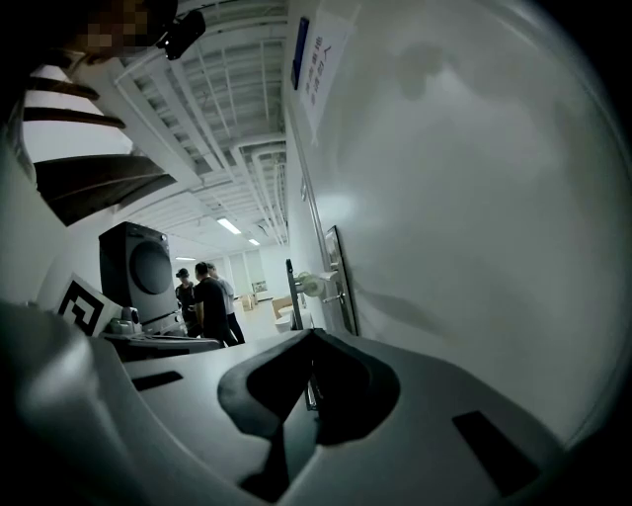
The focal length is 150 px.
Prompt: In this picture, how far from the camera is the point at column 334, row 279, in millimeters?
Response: 291 millimeters

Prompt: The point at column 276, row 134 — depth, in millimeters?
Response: 1083 millimeters

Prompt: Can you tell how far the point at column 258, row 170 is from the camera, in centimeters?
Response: 146.4 centimeters

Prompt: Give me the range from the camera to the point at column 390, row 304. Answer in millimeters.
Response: 219 millimeters

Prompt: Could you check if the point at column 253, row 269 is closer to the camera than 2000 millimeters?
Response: No

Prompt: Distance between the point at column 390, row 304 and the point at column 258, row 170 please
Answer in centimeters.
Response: 178.6 centimeters

